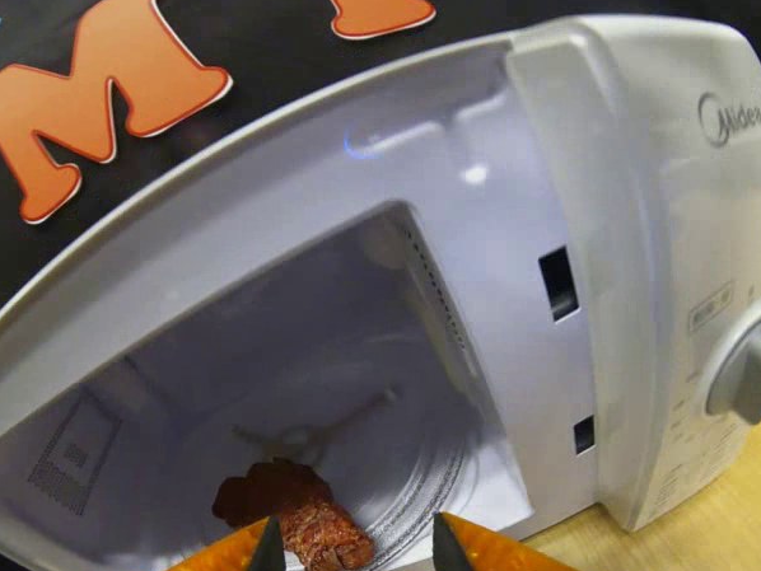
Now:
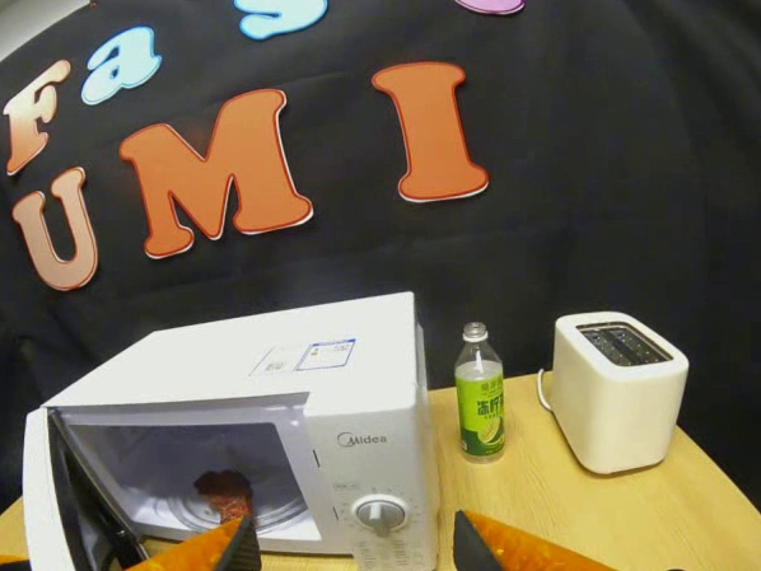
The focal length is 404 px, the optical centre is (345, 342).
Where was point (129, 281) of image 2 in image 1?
[18, 269]
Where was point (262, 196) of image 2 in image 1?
[158, 85]
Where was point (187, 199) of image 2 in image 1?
[59, 129]
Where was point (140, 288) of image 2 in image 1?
[34, 267]
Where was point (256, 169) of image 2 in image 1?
[141, 60]
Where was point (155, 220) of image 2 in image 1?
[26, 174]
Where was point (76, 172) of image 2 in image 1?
out of view
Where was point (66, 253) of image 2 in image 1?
out of view
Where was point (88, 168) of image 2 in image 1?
out of view
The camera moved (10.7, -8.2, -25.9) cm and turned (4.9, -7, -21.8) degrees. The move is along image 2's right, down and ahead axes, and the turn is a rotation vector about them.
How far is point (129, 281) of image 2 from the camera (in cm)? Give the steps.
Match in image 1: (18, 269)
Lens distortion: too large to triangulate
Depth ≈ 74.8 cm
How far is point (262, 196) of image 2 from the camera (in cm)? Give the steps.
Match in image 1: (158, 85)
Lens distortion: too large to triangulate
Depth ≈ 68.7 cm
